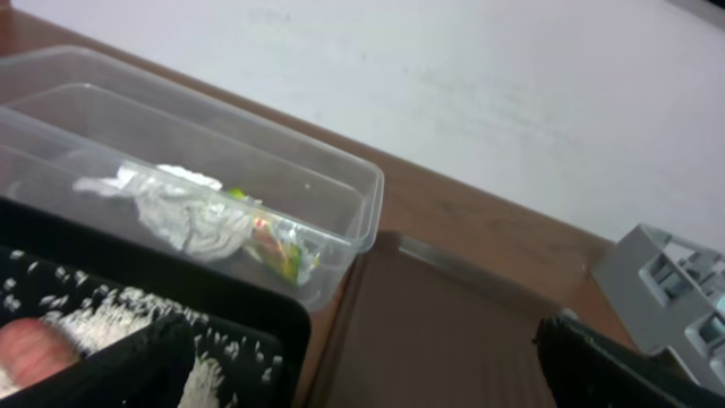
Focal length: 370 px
Camera frame vertical offset sign from the gripper axis for the brown serving tray seen at (x=432, y=347): down
jaw tips to the brown serving tray seen at (x=432, y=347) forward along the approach axis: 18 centimeters
end effector lateral offset to the brown serving tray seen at (x=432, y=347): right: 6 centimeters
